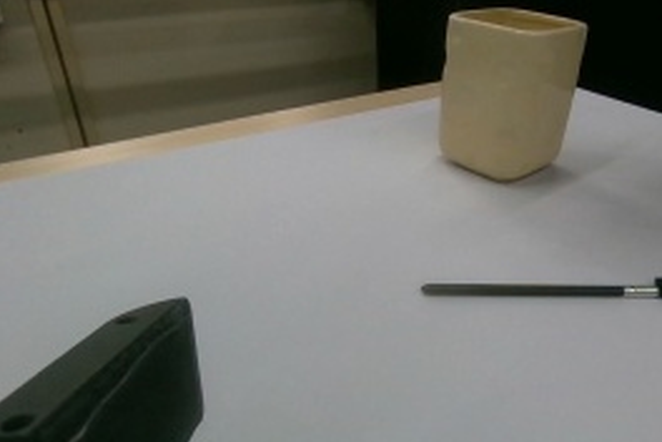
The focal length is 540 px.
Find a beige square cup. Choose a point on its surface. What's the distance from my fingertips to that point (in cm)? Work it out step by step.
Where the fingertips would meet: pixel (451, 313), depth ≈ 11.2 cm
Beige square cup: pixel (512, 48), depth ≈ 36.2 cm
Forward = object depth − fingertip depth = 36.2 − 11.2 = 25.0 cm
Right of the fingertips ≈ 6.5 cm
Down from the fingertips ≈ -16.2 cm
Straight-line distance = √(forward² + right² + down²) = √(25.0² + 6.5² + (-16.2)²) = 30.5 cm
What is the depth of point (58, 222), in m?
0.336
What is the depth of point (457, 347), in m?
0.263
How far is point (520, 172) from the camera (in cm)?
41.6
